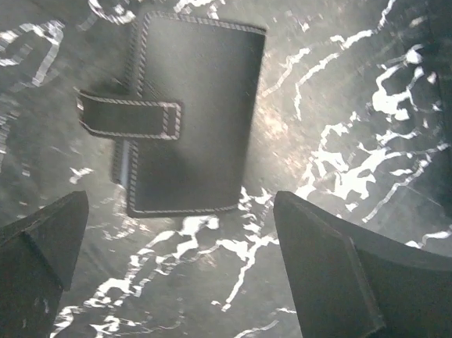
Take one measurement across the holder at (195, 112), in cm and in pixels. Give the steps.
Real size ≈ 11.4 cm
Edge pixels: (147, 217), (180, 14)
Apparent size = √((180 - 147)² + (217 - 14)²) = 206 px
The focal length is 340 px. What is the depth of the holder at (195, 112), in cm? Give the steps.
Depth = focal length × real size / apparent size = 340 × 11.4 / 206 = 18.8 cm
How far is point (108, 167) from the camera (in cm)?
21.9
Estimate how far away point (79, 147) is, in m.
0.217
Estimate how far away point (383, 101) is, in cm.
20.3
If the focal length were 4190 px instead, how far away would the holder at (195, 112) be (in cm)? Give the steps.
Depth = focal length × real size / apparent size = 4190 × 11.4 / 206 = 231.9 cm
